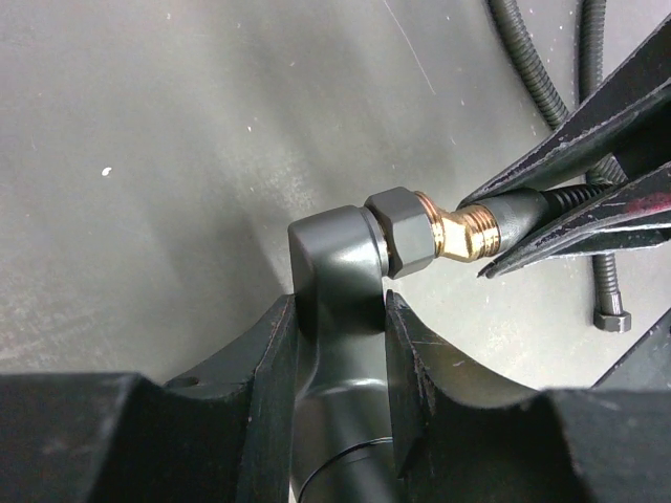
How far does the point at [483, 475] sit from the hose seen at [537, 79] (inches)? 11.2
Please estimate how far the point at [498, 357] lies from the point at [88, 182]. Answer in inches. 10.2
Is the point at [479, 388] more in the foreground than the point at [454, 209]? Yes.
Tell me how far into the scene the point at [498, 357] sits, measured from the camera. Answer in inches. 11.0
